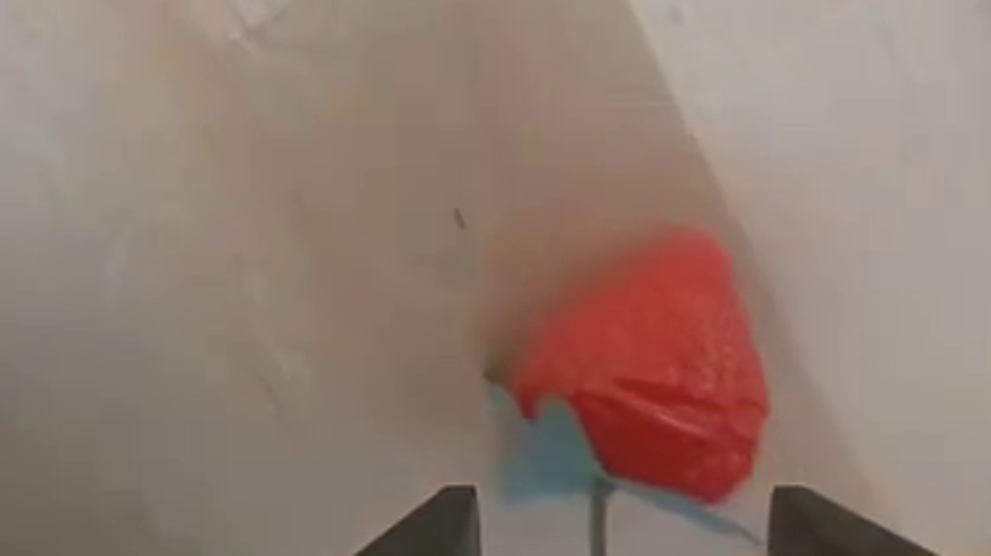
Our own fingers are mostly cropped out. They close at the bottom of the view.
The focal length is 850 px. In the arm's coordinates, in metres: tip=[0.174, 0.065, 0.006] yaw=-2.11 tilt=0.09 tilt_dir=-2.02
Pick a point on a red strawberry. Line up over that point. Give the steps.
Red strawberry: at (644, 370)
Spot straight below the gripper: (643, 508)
Offset right in the image ≈ 0.000 m
Offset up in the image ≈ 0.020 m
Image right, in the arm's axes = (cos(yaw), sin(yaw)) = (cos(-2.11), sin(-2.11)) = (-0.513, -0.858)
Image up, in the arm's axes = (-sin(yaw), cos(yaw)) = (0.858, -0.513)
Move = offset right · image right + offset up · image up = 0.000 · (-0.513, -0.858) + 0.020 · (0.858, -0.513) = (0.017, -0.010) m
New position = tip + move = (0.174, 0.065) + (0.017, -0.010) = (0.191, 0.055) m
Distance to move = √(0.017² + (-0.010)²) = 0.01972 m
Lined up before moving (within 0.02 m)? 0.01972 < 0.02, so yes
